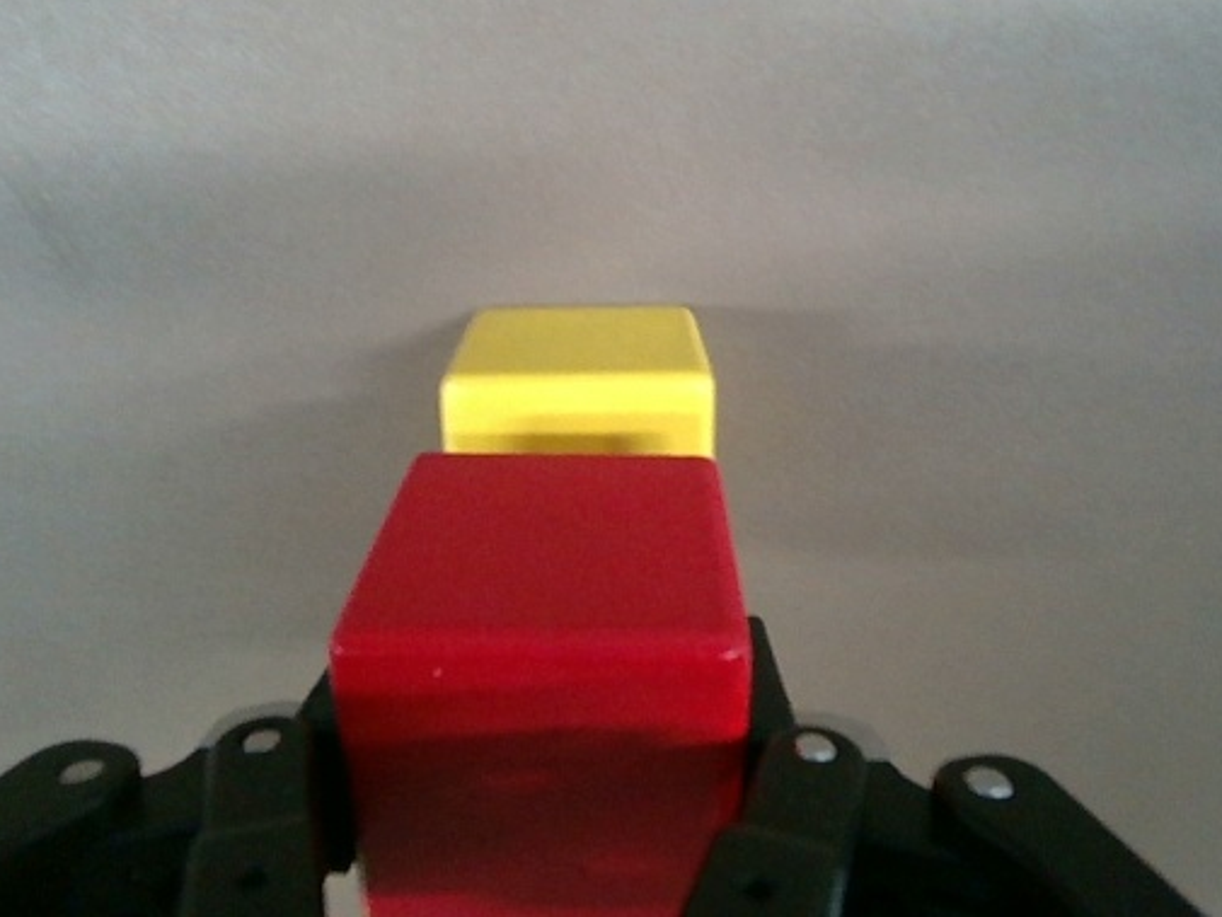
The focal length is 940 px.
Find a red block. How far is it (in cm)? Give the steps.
Location: (545, 652)
Edges: (332, 685), (748, 685)
Span in the image = 748 - 332 = 416 px
Physical span ≈ 5.0 cm
Depth = focal length · physical span / span in the image = 940 · 5.0 / 416 = 11.3 cm
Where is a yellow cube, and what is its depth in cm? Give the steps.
Location: (540, 378)
Edges: (446, 377), (712, 382)
Span in the image = √((712 - 446)² + (382 - 377)²) = 266 px
Physical span ≈ 4.8 cm
Depth = focal length · physical span / span in the image = 940 · 4.8 / 266 = 17.0 cm
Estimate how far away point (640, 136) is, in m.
0.211
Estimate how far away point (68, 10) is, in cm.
20.3
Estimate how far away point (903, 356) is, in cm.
22.6
